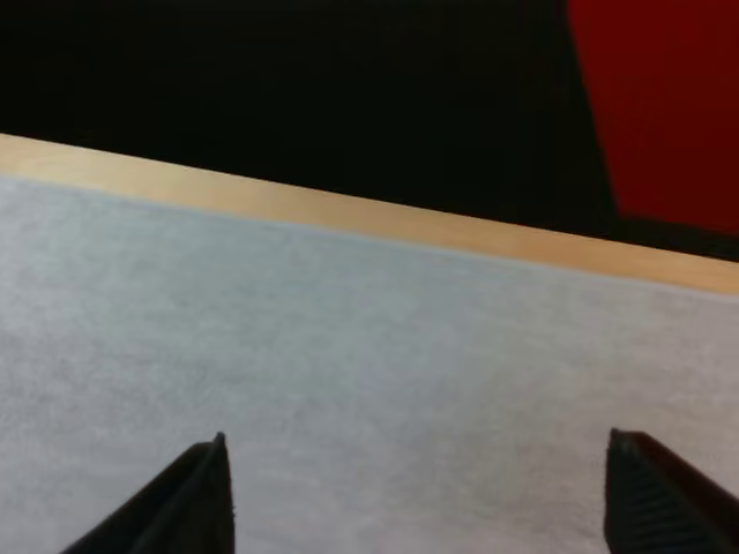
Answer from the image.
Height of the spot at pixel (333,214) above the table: 0.0 in.
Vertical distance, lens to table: 17.6 in.
